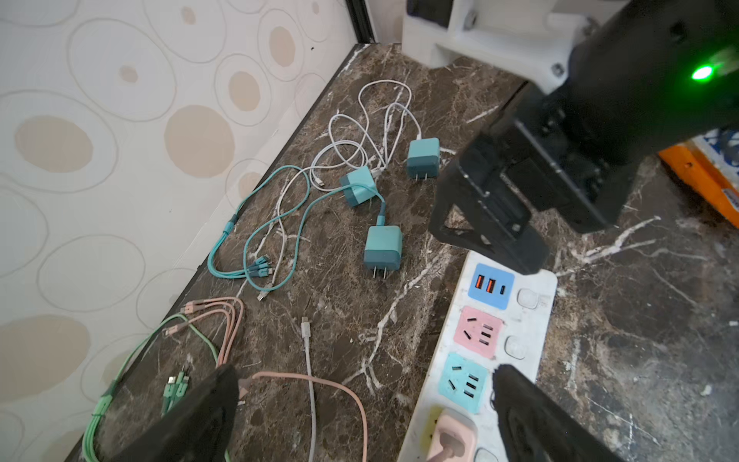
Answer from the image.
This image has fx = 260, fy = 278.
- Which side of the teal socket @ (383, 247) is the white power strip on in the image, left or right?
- Right
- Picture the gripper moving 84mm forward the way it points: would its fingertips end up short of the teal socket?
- Yes
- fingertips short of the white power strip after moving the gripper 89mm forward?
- Yes
